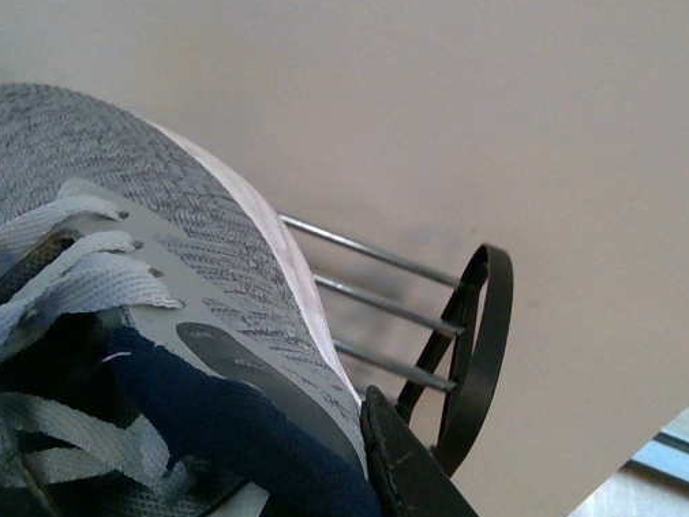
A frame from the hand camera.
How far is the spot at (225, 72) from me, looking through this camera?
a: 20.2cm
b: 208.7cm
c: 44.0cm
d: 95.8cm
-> c
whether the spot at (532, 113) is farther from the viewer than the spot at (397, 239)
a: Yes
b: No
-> b
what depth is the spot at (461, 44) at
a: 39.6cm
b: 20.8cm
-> a
